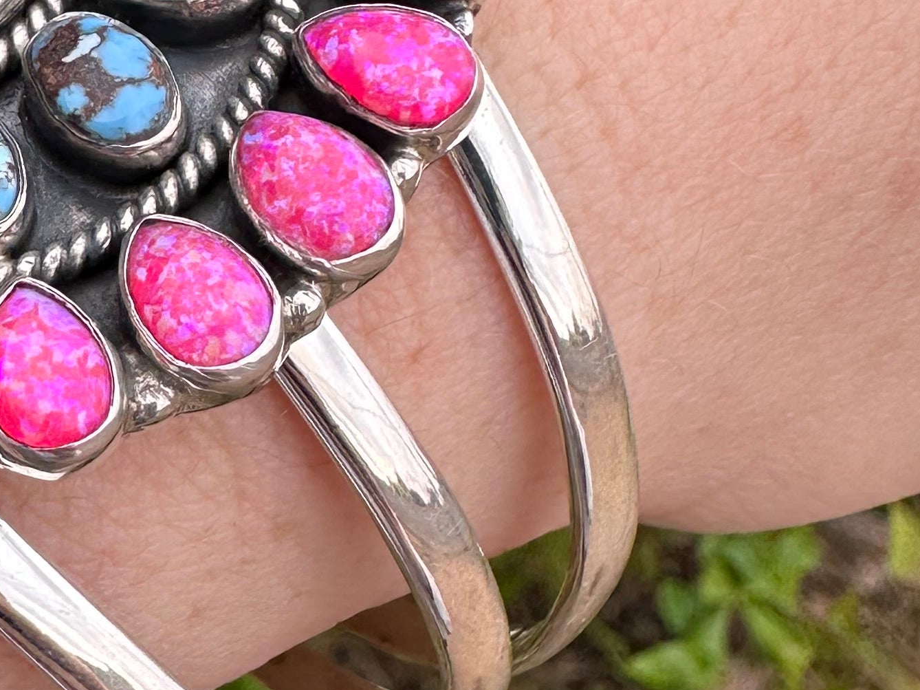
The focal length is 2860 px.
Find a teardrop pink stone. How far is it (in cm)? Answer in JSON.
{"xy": [395, 62], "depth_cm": 15.6}
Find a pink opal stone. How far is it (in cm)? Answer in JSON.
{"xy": [45, 370], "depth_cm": 15.1}
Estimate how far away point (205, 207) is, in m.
0.158
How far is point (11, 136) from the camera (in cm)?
15.9
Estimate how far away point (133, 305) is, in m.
0.153
